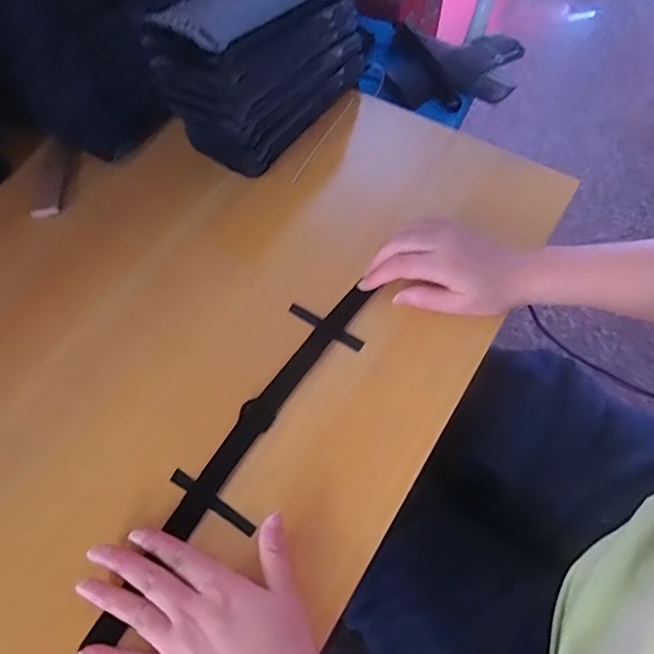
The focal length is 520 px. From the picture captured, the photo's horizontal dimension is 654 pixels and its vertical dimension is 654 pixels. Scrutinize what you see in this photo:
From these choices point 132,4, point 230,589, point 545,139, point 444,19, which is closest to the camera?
point 230,589

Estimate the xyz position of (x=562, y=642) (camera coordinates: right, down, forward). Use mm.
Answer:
(165, 221, 366)

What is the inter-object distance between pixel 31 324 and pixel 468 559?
0.513m

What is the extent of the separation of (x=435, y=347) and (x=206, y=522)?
0.730 ft

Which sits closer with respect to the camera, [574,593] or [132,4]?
[574,593]

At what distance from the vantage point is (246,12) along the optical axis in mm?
463

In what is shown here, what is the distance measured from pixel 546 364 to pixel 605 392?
2.28 inches

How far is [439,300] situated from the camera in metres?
0.434

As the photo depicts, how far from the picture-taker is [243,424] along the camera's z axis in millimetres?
393

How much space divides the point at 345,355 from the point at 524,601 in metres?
0.233

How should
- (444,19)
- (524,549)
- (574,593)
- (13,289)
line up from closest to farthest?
(574,593)
(524,549)
(13,289)
(444,19)

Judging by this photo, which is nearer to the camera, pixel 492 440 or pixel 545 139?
pixel 492 440

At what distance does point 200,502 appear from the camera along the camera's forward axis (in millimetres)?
369

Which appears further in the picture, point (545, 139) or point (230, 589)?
point (545, 139)

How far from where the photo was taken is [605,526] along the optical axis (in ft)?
1.369

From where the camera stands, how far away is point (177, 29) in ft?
1.407

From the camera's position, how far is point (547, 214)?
56.9cm

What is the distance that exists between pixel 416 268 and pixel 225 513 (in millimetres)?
238

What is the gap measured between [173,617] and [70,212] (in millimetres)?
465

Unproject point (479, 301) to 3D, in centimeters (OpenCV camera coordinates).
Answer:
(12.5, -2.0, 42.6)

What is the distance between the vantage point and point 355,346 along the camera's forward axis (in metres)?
0.429

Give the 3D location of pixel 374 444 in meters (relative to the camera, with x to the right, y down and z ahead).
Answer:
(0.036, 0.088, 0.393)

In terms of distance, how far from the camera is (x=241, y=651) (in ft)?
0.968
